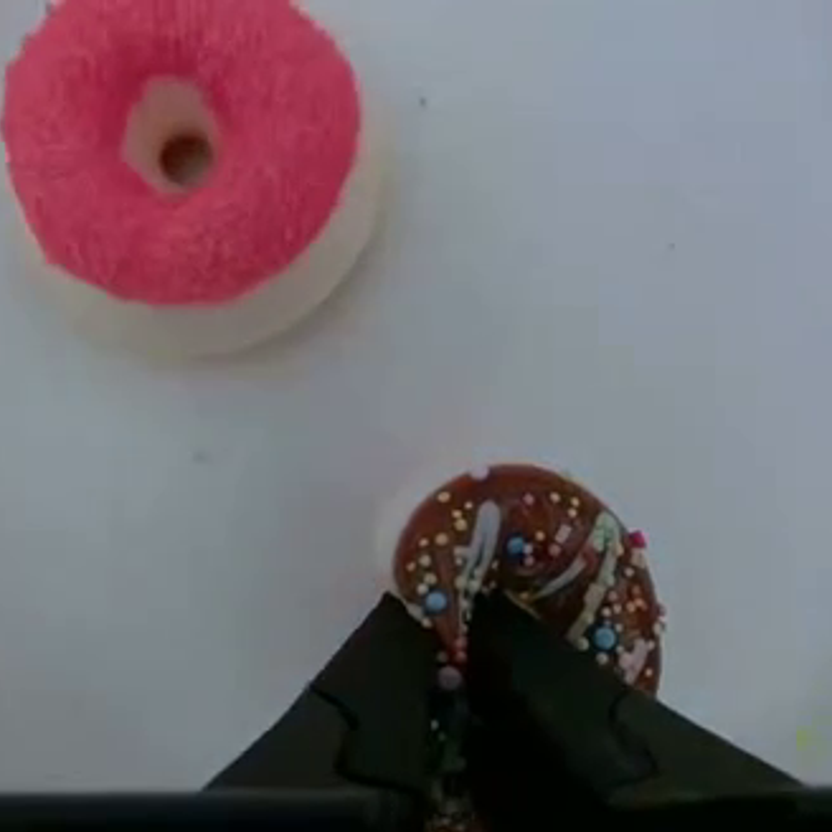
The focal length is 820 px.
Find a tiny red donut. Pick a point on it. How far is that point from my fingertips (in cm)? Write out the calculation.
Where the fingertips would meet: at (432, 608), depth ≈ 11.0 cm
Tiny red donut: at (173, 244), depth ≈ 10.3 cm
Ahead = object depth - fingertip depth = 10.3 - 11.0 = -0.7 cm
Right of the fingertips ≈ -3.3 cm
Down from the fingertips ≈ -4.7 cm
Straight-line distance = √(ahead² + right² + down²) = √((-0.7)² + (-3.3)² + (-4.7)²) = 5.8 cm
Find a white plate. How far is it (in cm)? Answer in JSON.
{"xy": [759, 277], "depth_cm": 12.3}
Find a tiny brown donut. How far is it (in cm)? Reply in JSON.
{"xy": [511, 531], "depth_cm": 10.5}
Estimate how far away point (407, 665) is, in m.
0.079
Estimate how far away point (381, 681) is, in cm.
7.6
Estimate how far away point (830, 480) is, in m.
0.123
